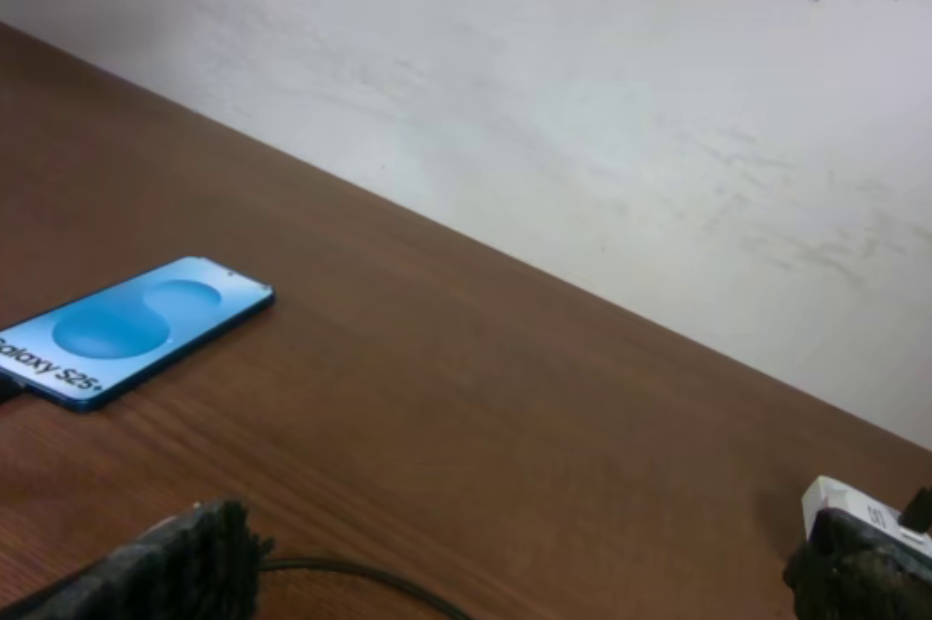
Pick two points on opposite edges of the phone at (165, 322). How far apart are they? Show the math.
Real size ≈ 15.4 cm
Endpoints: (18, 381), (262, 284)
Apparent size = sqrt((262 - 18)^2 + (381 - 284)^2) = 263 px
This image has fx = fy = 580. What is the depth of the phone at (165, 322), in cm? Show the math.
Distance = focal length * real size / apparent size = 580 * 15.4 / 263 = 34.0 cm
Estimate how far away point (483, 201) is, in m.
0.636
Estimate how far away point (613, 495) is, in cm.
37.6
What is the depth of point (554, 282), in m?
0.633
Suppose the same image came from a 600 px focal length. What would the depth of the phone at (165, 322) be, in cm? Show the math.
Distance = focal length * real size / apparent size = 600 * 15.4 / 263 = 35.1 cm
